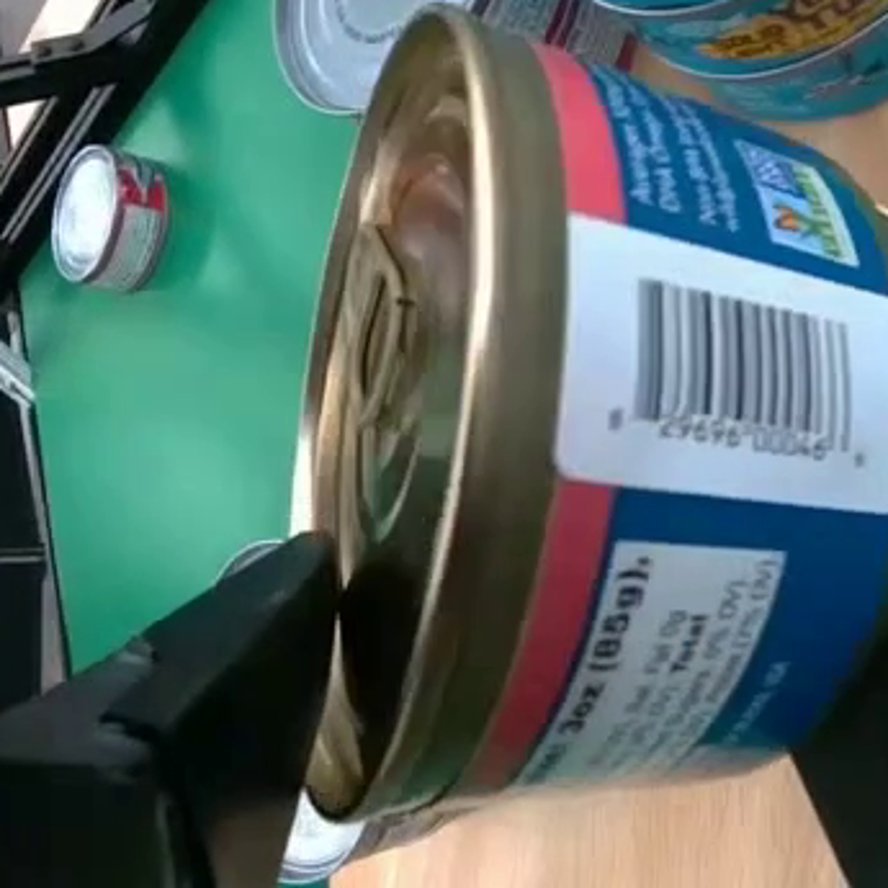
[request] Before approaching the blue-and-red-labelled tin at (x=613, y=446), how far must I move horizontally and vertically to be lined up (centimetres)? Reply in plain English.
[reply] To face the blue-and-red-labelled tin at (x=613, y=446) head-on, the hand should translate 0.1 cm right and 3.2 cm up.
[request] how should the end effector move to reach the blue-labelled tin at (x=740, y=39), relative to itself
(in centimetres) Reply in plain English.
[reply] In the tool frame, the blue-labelled tin at (x=740, y=39) is offset from the fingertips by 4.4 cm right, 6.9 cm up and 8.5 cm forward.
